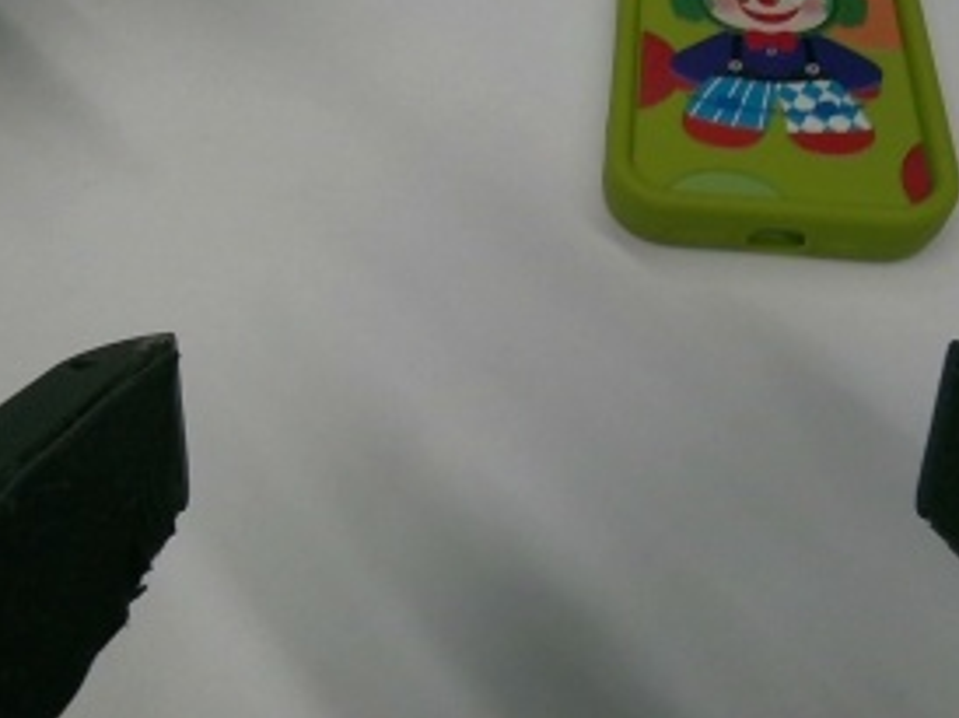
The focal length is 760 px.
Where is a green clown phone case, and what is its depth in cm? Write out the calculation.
Pixel: (782, 152)
Opposite edges: (614, 70), (932, 70)
Size in pixels = 932 - 614 = 318 px
Actual size ≈ 7.3 cm
Distance from the camera = focal length × actual size / size in pixels = 760 × 7.3 / 318 = 17.4 cm
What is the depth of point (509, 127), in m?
0.194
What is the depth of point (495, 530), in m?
0.144
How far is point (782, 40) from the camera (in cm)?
18.7
